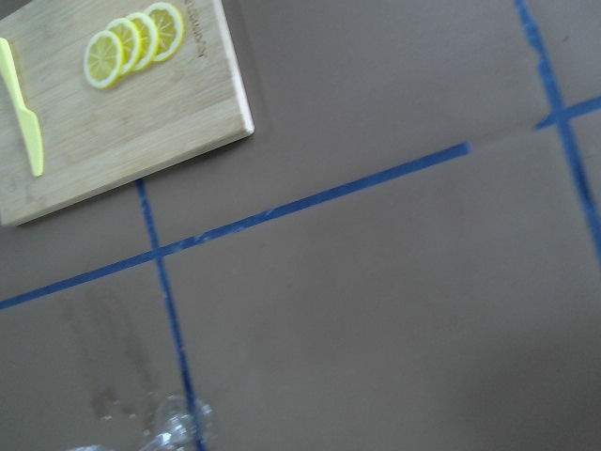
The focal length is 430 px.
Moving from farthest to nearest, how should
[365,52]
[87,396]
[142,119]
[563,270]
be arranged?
[87,396] → [142,119] → [365,52] → [563,270]

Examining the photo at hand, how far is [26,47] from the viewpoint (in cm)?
50.2

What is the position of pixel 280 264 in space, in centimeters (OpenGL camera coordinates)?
(-2.1, -3.9, -42.3)

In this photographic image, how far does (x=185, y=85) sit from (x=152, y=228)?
154 millimetres

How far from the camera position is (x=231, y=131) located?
0.422m

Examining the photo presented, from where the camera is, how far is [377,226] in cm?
39.5

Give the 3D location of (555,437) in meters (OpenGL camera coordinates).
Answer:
(0.206, -0.173, -0.351)

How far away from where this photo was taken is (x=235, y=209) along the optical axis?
17.25 inches

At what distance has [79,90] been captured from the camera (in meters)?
0.479

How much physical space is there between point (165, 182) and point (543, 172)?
35.9 cm

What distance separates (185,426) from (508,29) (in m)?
0.484

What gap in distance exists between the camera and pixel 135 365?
472 millimetres

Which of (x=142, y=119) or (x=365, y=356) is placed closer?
(x=365, y=356)

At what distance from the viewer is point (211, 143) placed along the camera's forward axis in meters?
0.431

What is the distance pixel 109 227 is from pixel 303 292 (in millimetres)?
235

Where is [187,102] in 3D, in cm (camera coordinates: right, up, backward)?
(-11.5, 12.2, -43.7)

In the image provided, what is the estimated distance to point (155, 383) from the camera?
0.464 metres

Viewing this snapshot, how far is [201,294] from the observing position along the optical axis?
0.448 metres

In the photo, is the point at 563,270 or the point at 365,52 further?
the point at 365,52

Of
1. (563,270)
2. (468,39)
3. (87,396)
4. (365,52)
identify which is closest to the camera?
(563,270)

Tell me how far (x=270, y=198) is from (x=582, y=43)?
294 mm

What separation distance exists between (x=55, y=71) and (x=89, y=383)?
355 millimetres

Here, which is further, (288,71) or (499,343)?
(288,71)
